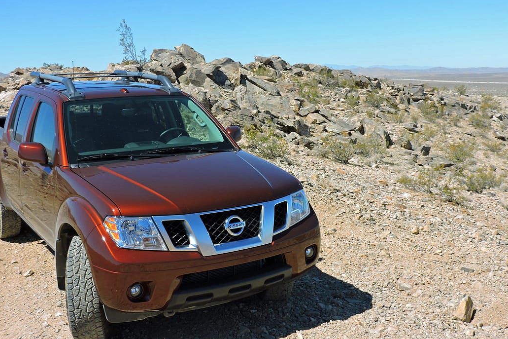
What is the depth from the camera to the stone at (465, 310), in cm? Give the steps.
Opposite edges: (467, 295), (466, 322)
True span across the line of sight ≈ 22.2 cm
Span in the image = √((467 - 466)² + (322 - 295)²) = 27 px
Focal length ≈ 510 px
Distance from the camera = focal length · true span / span in the image = 510 · 22.2 / 27 = 419.3 cm
